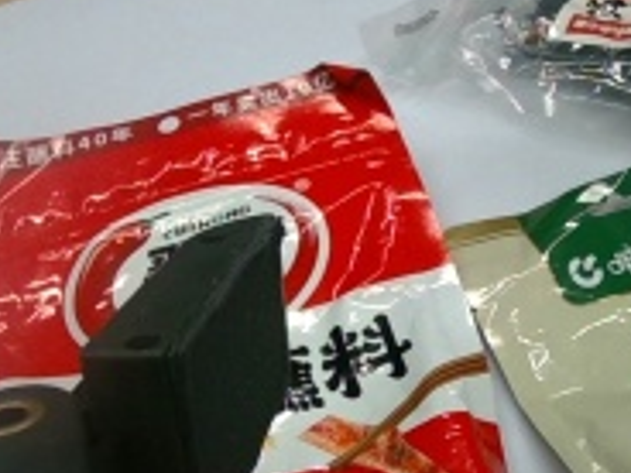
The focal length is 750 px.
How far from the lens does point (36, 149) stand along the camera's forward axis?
296mm

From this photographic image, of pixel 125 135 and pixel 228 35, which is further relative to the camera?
pixel 228 35

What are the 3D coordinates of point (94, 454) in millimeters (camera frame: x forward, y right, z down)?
(79, -22, 22)

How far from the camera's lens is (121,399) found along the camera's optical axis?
0.082 meters

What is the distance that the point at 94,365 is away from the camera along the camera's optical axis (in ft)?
0.268

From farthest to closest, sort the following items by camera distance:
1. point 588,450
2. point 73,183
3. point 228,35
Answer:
point 228,35, point 73,183, point 588,450

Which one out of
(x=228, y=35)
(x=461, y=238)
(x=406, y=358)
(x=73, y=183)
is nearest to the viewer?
(x=406, y=358)

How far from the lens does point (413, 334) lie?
0.219 meters

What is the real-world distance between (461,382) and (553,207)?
0.090 m

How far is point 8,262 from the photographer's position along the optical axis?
272 mm

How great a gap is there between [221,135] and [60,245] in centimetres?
6.7

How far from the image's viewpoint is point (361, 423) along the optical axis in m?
0.201

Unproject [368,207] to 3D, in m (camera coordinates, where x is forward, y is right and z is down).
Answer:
(0.255, 0.019, -0.010)

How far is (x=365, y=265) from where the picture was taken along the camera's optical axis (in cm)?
24.1

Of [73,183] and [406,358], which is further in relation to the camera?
[73,183]

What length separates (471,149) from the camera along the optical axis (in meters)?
0.298

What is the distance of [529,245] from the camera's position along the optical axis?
25.2 cm

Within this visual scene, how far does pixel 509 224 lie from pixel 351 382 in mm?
88

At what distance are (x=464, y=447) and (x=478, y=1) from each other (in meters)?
0.245

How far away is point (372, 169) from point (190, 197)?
0.208ft

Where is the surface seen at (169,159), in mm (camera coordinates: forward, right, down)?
(285, -50, -27)

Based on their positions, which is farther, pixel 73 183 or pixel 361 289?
pixel 73 183
